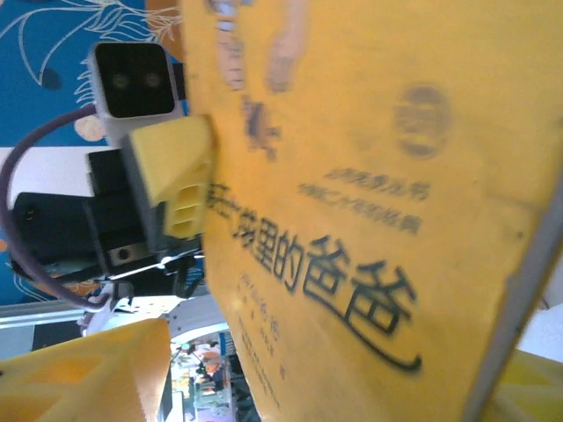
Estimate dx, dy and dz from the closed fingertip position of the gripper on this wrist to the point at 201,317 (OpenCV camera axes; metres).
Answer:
(-0.110, 0.116, 0.389)

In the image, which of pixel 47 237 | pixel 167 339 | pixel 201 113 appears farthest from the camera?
pixel 47 237

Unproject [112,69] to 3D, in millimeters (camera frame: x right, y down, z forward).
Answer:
(-94, -79, 192)

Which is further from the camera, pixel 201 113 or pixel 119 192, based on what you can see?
pixel 119 192

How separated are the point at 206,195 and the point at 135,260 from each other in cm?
7.0

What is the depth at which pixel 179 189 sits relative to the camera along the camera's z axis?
0.138m

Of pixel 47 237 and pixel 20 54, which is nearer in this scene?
pixel 47 237

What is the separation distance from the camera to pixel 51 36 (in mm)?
523

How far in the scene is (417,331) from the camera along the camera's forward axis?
0.175 ft

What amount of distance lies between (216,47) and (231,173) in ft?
0.141

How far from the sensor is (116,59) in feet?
0.632

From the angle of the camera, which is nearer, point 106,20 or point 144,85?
point 144,85

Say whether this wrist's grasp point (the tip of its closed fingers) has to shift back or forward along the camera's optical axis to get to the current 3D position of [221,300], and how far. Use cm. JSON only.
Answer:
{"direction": "forward", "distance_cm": 5.6}

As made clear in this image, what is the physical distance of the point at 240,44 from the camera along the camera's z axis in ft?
0.327

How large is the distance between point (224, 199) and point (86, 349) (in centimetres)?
7.0

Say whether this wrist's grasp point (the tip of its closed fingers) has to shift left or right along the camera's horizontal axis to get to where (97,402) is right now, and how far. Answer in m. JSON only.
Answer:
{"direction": "left", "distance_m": 0.031}

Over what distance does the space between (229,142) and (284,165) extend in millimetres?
39

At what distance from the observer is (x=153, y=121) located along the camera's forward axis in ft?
0.683

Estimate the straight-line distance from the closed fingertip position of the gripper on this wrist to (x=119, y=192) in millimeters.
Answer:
135

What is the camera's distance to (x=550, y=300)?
0.837 feet

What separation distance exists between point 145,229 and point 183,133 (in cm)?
5.3

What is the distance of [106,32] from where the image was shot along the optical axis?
54.7 centimetres

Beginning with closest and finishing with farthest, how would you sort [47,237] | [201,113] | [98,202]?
[201,113]
[98,202]
[47,237]

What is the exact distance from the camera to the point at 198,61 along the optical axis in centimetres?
13.5

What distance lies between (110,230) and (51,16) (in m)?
0.519

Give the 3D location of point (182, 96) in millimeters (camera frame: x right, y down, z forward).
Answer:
(-62, -73, 219)

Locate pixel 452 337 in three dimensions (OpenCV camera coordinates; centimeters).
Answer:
(2.4, 1.8, 4.8)
